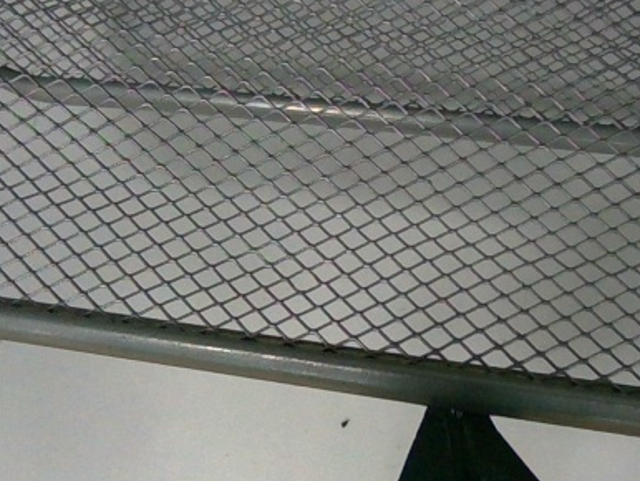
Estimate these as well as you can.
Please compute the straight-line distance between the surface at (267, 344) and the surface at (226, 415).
119 mm
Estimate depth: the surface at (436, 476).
77 mm
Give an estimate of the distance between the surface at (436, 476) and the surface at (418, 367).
16 mm
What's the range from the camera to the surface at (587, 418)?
84 mm
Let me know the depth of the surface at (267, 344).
89 mm
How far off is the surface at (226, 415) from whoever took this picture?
199 mm
